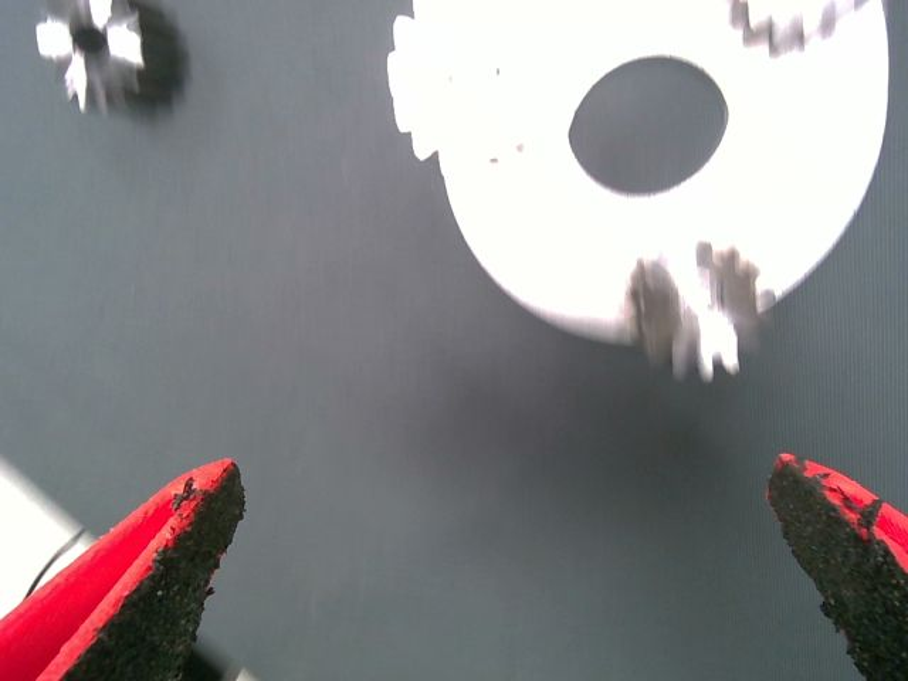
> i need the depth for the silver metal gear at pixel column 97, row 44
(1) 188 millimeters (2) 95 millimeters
(1)
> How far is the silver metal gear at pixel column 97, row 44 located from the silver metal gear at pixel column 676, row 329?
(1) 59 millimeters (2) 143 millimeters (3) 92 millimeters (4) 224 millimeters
(4)
